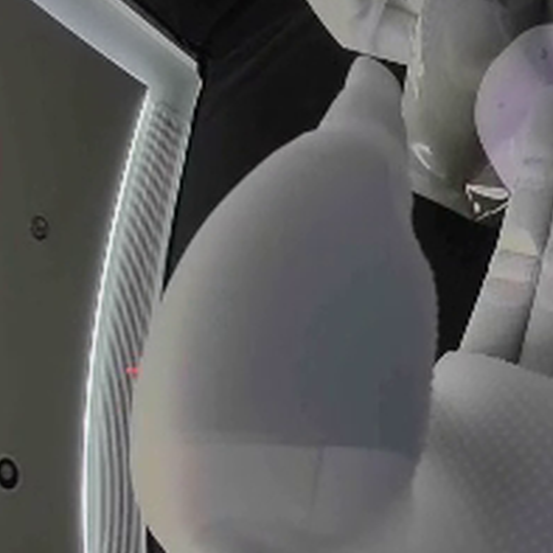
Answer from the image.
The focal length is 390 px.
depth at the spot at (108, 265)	1.47 metres.
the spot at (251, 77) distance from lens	1.35 metres.
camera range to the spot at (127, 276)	1.52 metres.
